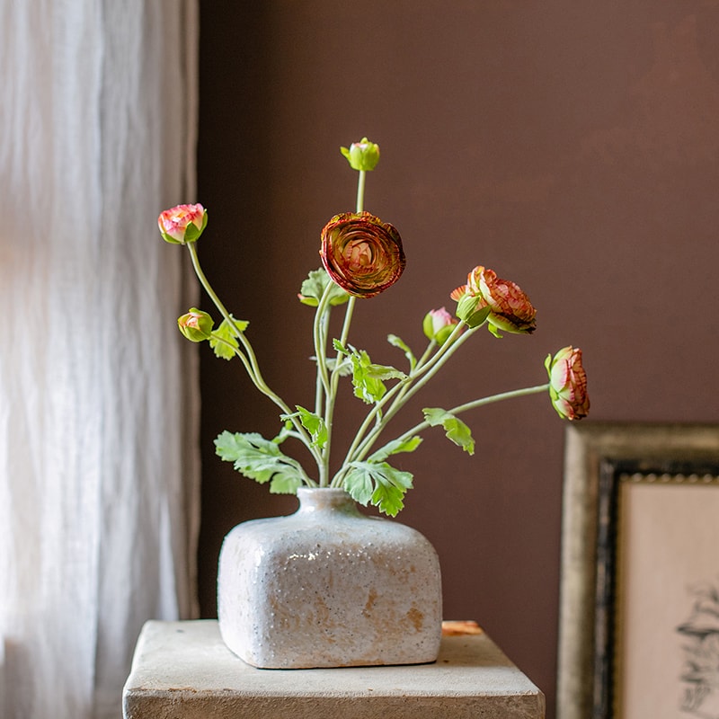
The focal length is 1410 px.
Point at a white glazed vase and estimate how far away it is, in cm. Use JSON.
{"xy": [329, 589], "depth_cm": 101.9}
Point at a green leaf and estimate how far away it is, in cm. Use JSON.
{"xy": [260, 461], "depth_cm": 108.9}
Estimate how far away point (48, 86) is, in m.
1.167
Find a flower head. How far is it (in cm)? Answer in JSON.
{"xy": [361, 253], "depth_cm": 98.5}
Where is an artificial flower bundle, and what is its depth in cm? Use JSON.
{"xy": [374, 383], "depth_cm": 103.2}
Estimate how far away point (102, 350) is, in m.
1.198
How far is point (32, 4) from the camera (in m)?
1.154
